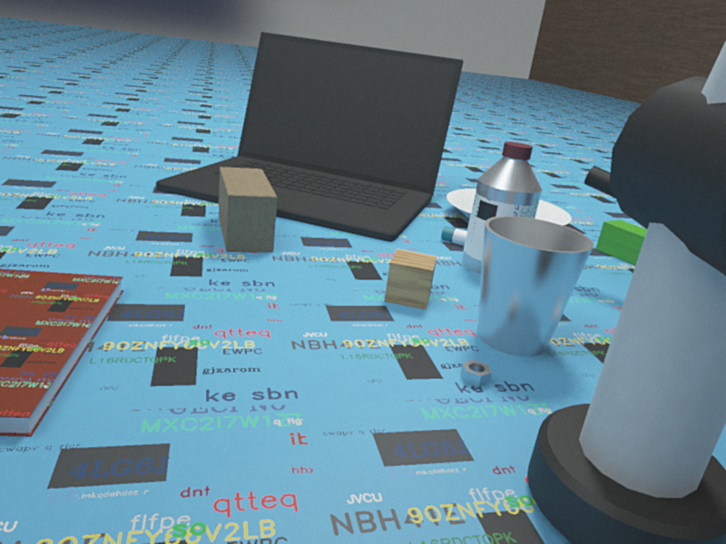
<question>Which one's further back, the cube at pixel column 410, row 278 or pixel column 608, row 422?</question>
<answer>The cube at pixel column 410, row 278</answer>
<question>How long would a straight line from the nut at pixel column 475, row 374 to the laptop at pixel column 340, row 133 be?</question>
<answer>0.587 m</answer>
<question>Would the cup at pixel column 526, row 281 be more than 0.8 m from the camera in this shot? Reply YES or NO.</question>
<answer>NO</answer>
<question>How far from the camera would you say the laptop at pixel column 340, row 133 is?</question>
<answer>0.915 m</answer>
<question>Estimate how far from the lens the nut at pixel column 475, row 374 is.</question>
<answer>0.419 m</answer>
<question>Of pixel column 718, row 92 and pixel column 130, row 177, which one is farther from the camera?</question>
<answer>Pixel column 130, row 177</answer>
